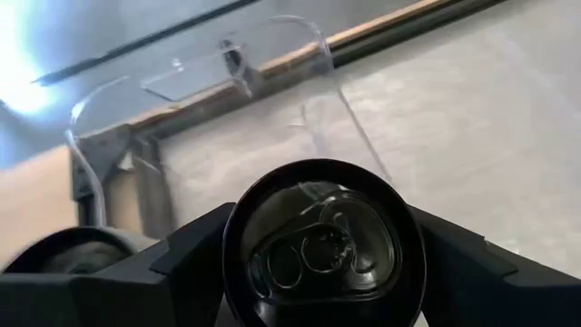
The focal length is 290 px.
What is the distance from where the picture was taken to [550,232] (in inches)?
8.63

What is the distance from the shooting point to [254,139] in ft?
0.928

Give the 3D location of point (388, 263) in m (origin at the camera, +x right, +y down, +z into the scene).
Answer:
(0.027, 0.027, 0.082)

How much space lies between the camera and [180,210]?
266 mm

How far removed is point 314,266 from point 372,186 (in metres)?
0.030

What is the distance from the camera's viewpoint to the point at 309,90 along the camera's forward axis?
29.7 centimetres

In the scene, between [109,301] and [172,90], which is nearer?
[109,301]

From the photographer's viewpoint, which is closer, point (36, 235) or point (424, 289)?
point (424, 289)

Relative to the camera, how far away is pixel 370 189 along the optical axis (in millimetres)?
90

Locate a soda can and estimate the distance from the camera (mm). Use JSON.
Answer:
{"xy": [320, 244], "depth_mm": 84}

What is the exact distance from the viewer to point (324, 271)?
0.081m

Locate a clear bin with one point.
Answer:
(300,54)

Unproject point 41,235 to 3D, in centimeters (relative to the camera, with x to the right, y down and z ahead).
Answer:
(-23.2, 6.4, 26.8)

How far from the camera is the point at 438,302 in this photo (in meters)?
0.078

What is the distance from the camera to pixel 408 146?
261 mm

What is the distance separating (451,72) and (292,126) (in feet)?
0.533

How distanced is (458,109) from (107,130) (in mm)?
334

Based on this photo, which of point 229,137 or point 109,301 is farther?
point 229,137

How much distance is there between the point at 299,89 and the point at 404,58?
0.111 meters
